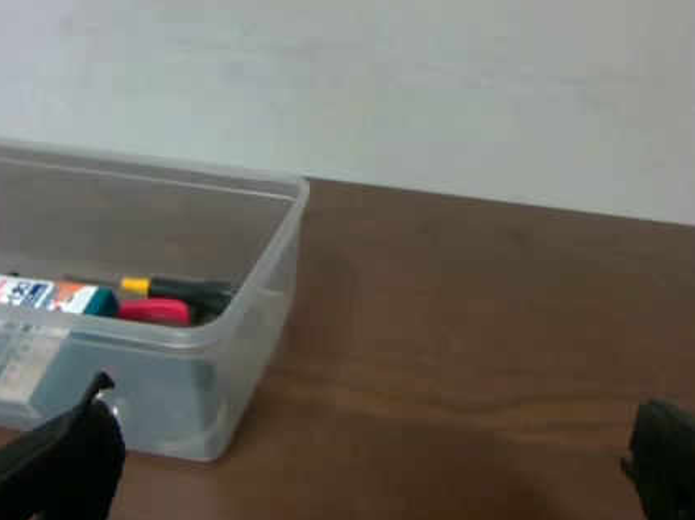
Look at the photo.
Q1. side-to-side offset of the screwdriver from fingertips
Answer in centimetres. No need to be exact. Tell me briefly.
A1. Should be 12 cm left.

